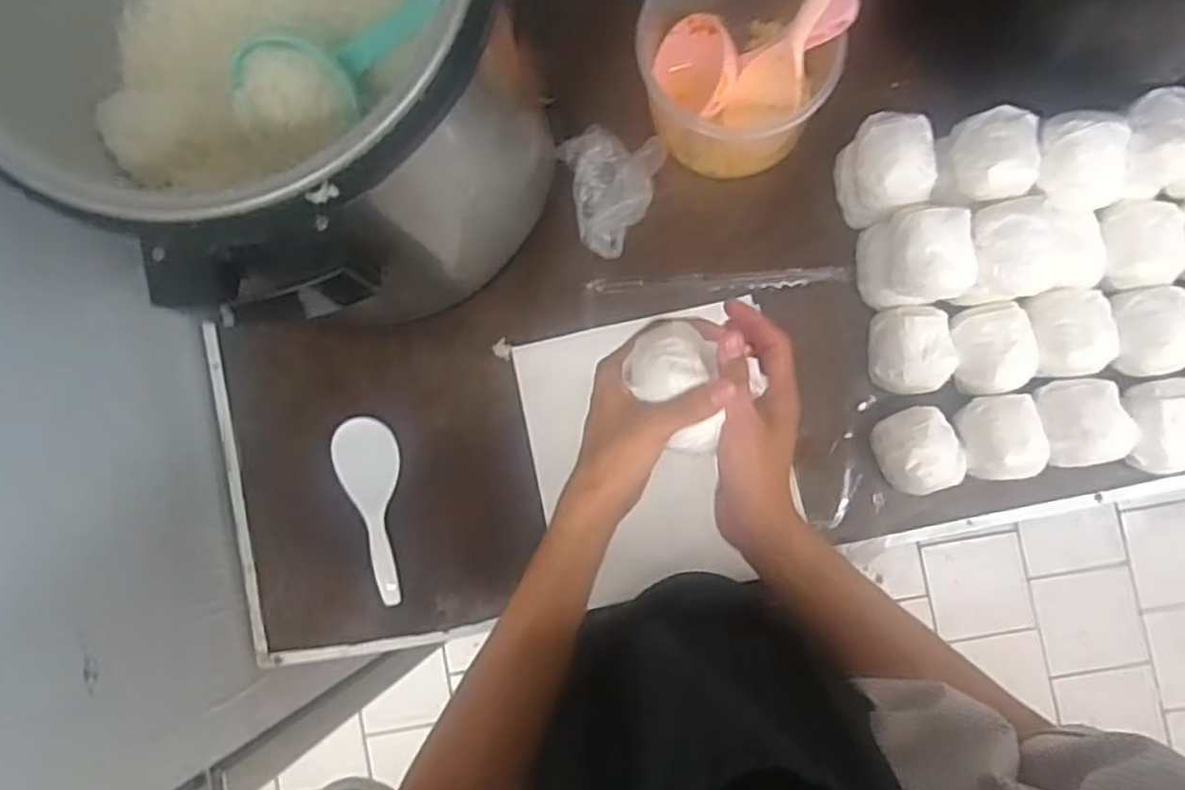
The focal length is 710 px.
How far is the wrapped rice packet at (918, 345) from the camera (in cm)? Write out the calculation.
Edge pixels: (867, 357), (958, 357)
Real span ≈ 8.8 cm
Apparent span = 958 - 867 = 91 px
Distance from the camera = focal length × real span / apparent span = 710 × 8.8 / 91 = 68.7 cm
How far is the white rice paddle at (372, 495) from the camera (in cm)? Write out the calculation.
Edge pixels: (381, 420), (383, 604)
Real span ≈ 18.5 cm
Apparent span = √((383 - 381)² + (604 - 420)²) = 184 px
Distance from the camera = focal length × real span / apparent span = 710 × 18.5 / 184 = 71.4 cm
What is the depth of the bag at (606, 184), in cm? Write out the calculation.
Edge pixels: (605, 129), (606, 259)
Real span ≈ 12.9 cm
Apparent span = √((606 - 605)² + (259 - 129)²) = 130 px
Distance from the camera = focal length × real span / apparent span = 710 × 12.9 / 130 = 70.5 cm
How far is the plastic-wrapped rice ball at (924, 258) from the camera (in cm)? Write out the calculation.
Edge pixels: (855, 258), (977, 258)
Real span ≈ 11.6 cm
Apparent span = 977 - 855 = 122 px
Distance from the camera = focal length × real span / apparent span = 710 × 11.6 / 122 = 67.5 cm
